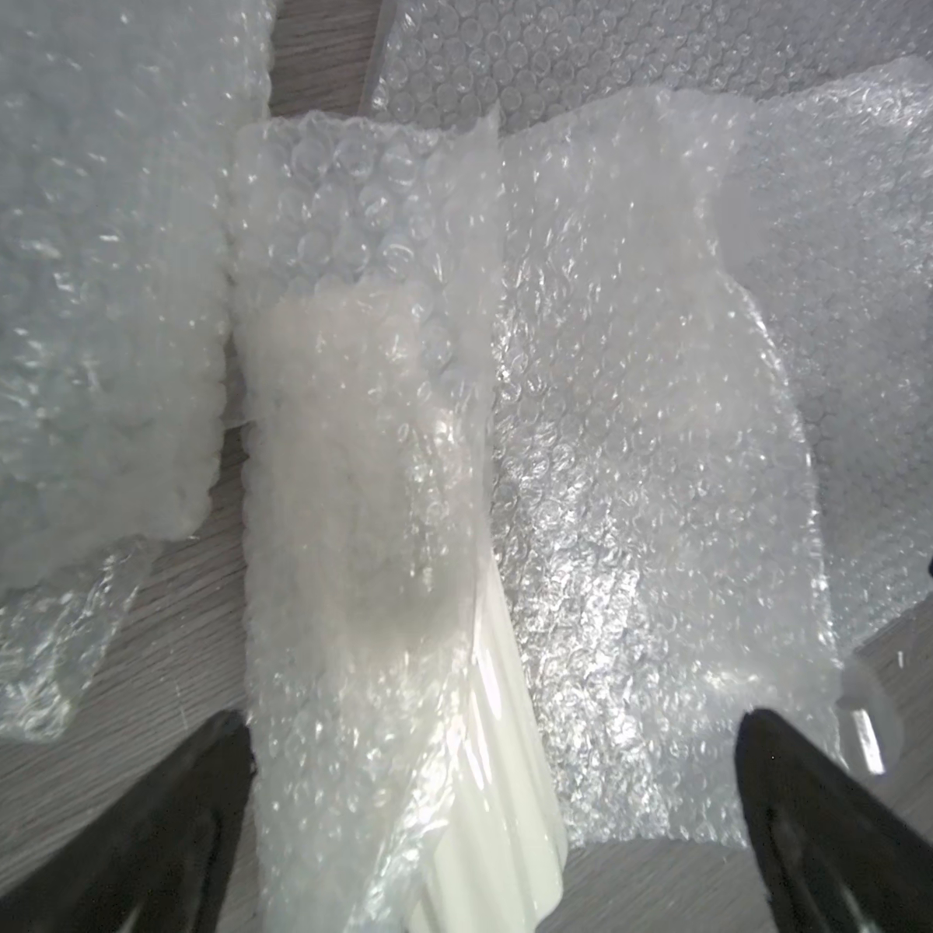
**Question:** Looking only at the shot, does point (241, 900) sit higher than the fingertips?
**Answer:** no

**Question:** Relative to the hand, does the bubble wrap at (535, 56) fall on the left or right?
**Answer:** right

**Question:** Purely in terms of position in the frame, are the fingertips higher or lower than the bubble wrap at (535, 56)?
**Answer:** lower

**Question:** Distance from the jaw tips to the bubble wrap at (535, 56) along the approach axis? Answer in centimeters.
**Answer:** 18.6

